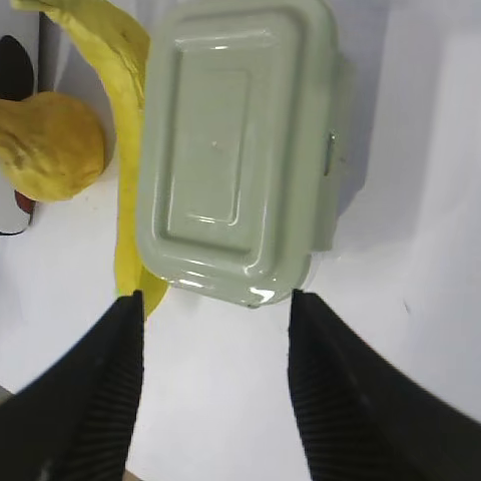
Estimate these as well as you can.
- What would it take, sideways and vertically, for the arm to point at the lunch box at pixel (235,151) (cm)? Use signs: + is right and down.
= (+1.3, -1.0)
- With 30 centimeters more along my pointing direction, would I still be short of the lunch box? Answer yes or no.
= No
